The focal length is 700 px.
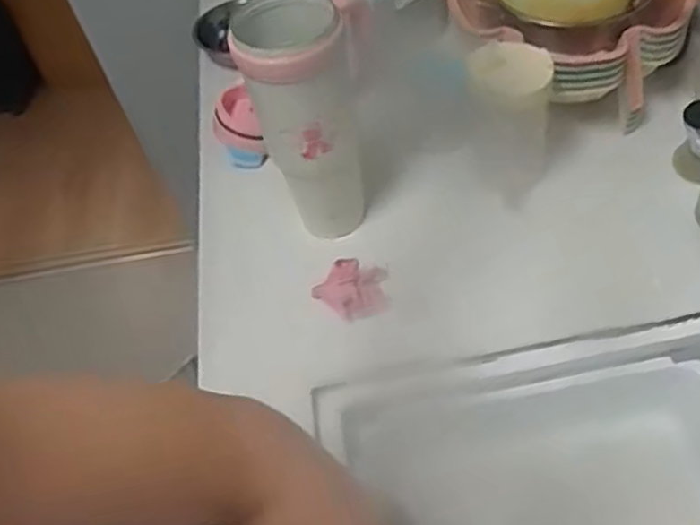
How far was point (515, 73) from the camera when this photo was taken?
0.647 meters

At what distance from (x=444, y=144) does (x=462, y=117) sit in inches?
1.62

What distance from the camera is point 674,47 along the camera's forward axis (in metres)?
0.718

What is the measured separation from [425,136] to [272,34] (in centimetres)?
18.9

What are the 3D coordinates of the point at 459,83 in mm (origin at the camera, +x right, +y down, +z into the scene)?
(108, -175, 680)

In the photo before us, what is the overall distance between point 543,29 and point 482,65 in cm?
11.2

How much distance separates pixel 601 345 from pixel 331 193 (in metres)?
0.298

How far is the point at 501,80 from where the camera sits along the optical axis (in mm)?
656

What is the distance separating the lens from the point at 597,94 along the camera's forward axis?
2.415ft

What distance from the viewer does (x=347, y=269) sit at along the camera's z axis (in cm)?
68.3

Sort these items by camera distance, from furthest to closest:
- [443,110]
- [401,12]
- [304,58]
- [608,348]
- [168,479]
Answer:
[401,12]
[443,110]
[608,348]
[304,58]
[168,479]

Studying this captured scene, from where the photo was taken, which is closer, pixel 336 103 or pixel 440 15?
pixel 336 103

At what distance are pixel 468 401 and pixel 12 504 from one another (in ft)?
1.485

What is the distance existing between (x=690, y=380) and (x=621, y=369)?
0.063m

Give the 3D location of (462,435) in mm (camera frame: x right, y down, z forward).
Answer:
(109, 168, 673)

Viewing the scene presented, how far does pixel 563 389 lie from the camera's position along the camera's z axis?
0.644 meters

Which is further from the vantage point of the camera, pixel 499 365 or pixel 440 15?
pixel 440 15

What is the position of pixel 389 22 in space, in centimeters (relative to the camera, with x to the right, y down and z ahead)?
(4.9, -29.1, 84.9)

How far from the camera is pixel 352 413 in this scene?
66.0 cm

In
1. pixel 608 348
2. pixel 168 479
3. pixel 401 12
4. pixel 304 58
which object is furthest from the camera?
pixel 401 12

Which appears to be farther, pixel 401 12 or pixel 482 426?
pixel 401 12

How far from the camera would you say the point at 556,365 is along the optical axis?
0.637 metres

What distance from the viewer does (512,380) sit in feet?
2.104
